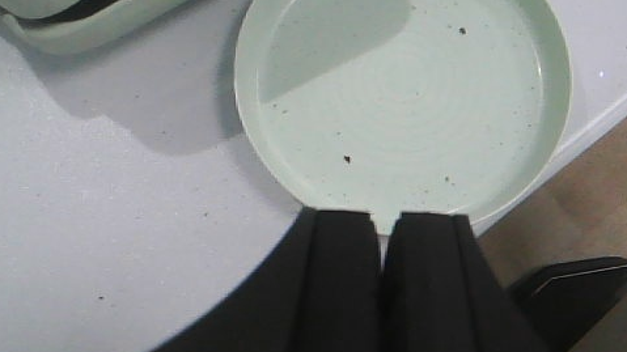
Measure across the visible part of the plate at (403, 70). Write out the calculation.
Actual size ≈ 18.3 cm
Opposite edges: (237, 98), (567, 55)
Size in the image = √((567 - 237)² + (98 - 55)²) = 333 px
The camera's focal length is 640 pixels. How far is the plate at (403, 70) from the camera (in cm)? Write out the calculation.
Depth = focal length · actual size / size in the image = 640 · 18.3 / 333 = 35.2 cm
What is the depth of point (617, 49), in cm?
38.4
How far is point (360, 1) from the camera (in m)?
0.377
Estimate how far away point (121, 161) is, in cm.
34.4
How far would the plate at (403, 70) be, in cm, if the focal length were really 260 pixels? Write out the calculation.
Depth = focal length · actual size / size in the image = 260 · 18.3 / 333 = 14.3 cm
